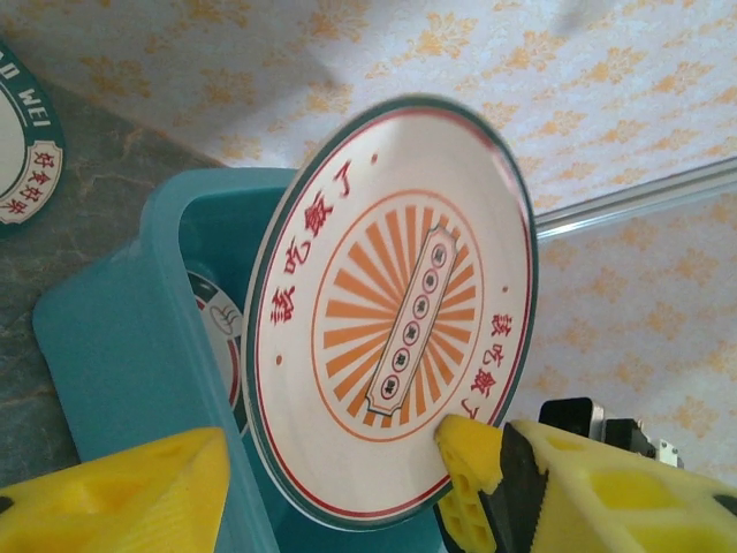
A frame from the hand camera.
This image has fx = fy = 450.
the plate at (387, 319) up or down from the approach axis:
down
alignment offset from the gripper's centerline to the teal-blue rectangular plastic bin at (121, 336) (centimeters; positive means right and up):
-14, -7
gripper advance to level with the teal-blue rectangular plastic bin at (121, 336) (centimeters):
14
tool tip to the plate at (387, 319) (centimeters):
11
